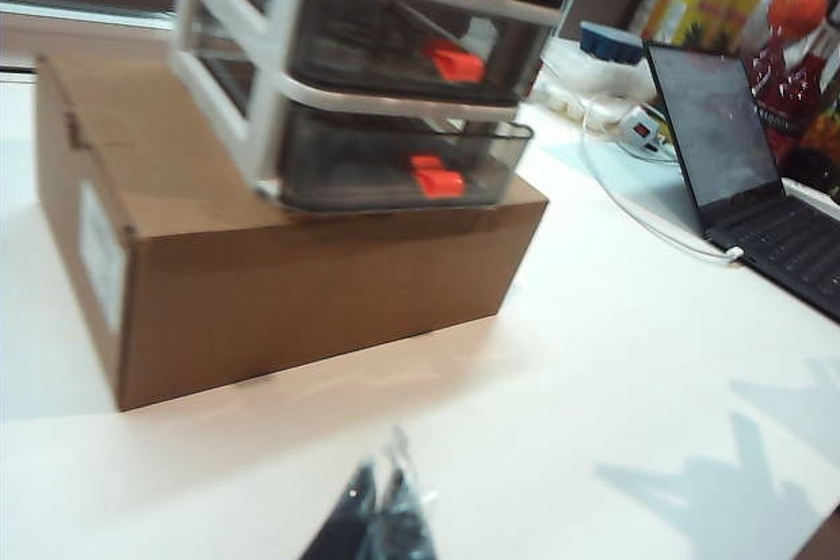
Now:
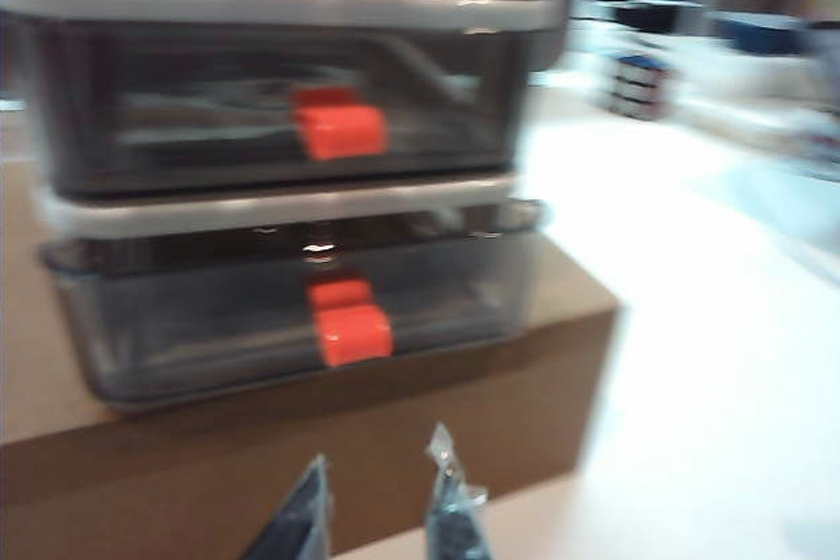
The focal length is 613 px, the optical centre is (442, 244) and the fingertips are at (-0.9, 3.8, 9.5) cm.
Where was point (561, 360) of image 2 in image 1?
[514, 228]
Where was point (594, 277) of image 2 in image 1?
[531, 183]
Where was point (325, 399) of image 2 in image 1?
[394, 230]
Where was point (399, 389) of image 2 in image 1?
[432, 231]
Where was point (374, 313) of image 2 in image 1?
[448, 174]
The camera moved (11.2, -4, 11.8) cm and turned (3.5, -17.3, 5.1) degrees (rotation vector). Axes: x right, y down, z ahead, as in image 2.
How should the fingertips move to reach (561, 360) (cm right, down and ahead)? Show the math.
Match in image 1: (514, 228)
Lens distortion: small
With the camera's turn undone = (514, 228) rotated by (-3.5, 17.3, -5.1) degrees = (715, 250)
Parallax in x = 715 − 561 = 154 px
Pixels from centre = 715 − 442 = 273 px
Depth = (focal length × move right − pixels from centre × move ahead) / parallax = (613 × 11.2 − 273 × 11.8) / 154 = (6865.6 − 3221.4) / 154 = 3644.2 / 154 = 23.7 cm
Right of the camera = (x − centre x) × depth / focal length = (561 − 442) × 23.7 / 613 = 4.6 cm
Down from the camera = (y − centre y) × depth / focal length = (360 − 244) × 23.7 / 613 = 4.5 cm
Offset = (right, down, depth) − fingertips = (4.6, 4.5, 23.7) − (-0.9, 3.8, 9.5) = (5.5, 0.7, 14.2) cm
Between the fingers? no
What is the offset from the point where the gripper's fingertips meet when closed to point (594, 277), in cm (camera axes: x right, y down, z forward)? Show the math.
Match in image 1: (531, 183)
Lens distortion: small
With the camera's turn undone = (531, 183) rotated by (-3.5, 17.3, -5.1) degrees = (729, 200)
Parallax in x = 729 − 594 = 135 px
Pixels from centre = 729 − 442 = 287 px
Depth = (focal length × move right − pixels from centre × move ahead) / parallax = (613 × 11.2 − 287 × 11.8) / 135 = (6865.6 − 3386.6) / 135 = 3479 / 135 = 25.8 cm
Right of the camera = (x − centre x) × depth / focal length = (594 − 442) × 25.8 / 613 = 6.4 cm
Down from the camera = (y − centre y) × depth / focal length = (277 − 244) × 25.8 / 613 = 1.4 cm
Offset = (right, down, depth) − fingertips = (6.4, 1.4, 25.8) − (-0.9, 3.8, 9.5) = (7.3, -2.4, 16.3) cm
Between the fingers? no
